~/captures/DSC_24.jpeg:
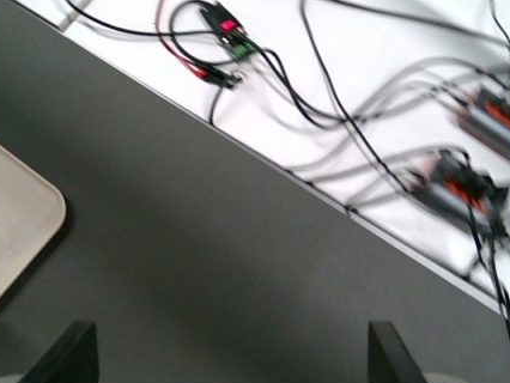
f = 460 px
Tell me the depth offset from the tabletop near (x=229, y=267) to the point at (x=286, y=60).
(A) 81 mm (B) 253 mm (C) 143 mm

(A)

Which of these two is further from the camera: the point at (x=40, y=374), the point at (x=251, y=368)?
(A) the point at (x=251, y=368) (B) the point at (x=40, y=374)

(A)

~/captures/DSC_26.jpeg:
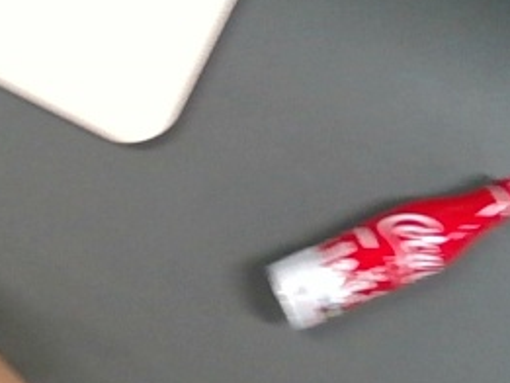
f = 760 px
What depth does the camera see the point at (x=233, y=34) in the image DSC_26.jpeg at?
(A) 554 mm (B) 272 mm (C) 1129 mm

(A)

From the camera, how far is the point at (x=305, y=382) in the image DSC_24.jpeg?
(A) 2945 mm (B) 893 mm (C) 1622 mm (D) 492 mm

(D)

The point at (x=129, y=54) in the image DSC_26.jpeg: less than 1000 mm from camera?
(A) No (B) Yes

(B)

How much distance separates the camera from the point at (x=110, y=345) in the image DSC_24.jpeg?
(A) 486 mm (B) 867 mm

(A)

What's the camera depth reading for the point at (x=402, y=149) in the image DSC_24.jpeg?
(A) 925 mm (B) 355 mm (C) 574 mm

(C)

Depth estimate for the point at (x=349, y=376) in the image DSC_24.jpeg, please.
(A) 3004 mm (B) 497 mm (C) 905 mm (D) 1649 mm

(B)

